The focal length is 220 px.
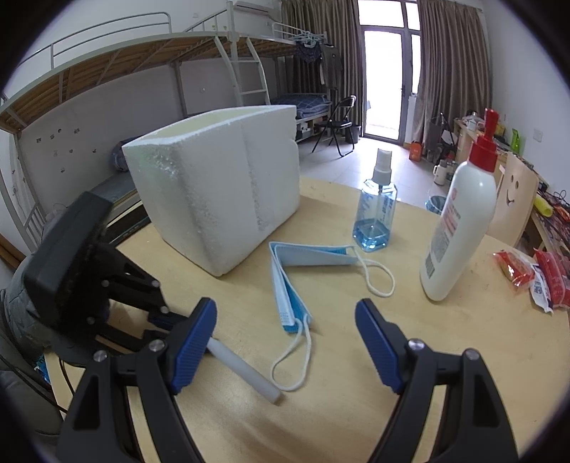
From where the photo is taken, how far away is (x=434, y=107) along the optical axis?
2.008 metres

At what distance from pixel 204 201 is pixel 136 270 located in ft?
0.311

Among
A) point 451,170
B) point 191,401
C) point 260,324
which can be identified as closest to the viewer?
point 191,401

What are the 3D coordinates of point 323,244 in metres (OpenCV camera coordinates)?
(0.047, 0.002, 0.272)

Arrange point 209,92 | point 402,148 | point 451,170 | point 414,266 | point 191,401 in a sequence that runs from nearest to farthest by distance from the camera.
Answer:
1. point 191,401
2. point 414,266
3. point 451,170
4. point 209,92
5. point 402,148

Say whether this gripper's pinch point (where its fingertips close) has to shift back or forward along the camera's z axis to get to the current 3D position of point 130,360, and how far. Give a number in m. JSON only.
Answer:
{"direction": "back", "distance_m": 0.069}

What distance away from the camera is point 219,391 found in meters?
0.146

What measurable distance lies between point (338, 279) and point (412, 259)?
0.102 metres

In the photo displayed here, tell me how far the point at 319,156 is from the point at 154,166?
99.12 inches

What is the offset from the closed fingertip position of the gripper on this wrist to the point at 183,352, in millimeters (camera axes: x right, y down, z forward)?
(-39, 5, -61)

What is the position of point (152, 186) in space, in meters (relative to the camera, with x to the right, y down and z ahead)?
(-0.144, -0.061, 0.200)

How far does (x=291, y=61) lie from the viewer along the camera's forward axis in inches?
107.74

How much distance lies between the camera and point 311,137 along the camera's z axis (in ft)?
9.820

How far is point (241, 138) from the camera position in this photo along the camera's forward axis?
0.184 metres

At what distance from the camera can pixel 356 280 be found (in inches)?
8.86

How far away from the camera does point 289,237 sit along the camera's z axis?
0.287 m

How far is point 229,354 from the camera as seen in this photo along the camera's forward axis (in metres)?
0.161

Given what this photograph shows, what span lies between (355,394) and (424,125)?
10.862 feet

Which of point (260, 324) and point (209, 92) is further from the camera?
point (209, 92)

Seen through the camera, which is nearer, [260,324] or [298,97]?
[260,324]

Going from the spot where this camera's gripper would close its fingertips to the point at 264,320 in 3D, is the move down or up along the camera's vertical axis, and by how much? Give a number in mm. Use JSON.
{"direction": "down", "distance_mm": 37}

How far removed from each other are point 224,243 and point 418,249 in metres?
0.239

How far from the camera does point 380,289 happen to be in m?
0.213

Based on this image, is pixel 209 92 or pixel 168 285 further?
pixel 209 92

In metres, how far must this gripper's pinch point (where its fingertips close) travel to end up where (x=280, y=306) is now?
0.059

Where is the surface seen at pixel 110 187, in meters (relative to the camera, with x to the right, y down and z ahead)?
(-1.393, -0.437, 1.285)

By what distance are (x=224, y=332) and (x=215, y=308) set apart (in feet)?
0.319
